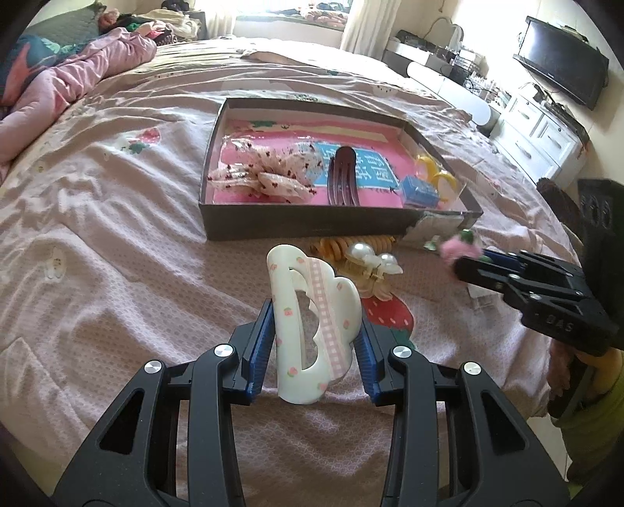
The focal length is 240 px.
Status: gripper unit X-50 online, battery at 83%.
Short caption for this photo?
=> Gripper holding a hair clip over a bed
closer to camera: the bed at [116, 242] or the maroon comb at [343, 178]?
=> the bed
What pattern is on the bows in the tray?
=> Dots
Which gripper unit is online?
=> X-50
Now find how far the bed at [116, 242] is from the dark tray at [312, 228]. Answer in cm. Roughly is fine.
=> 16 cm
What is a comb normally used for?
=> Tidying hair
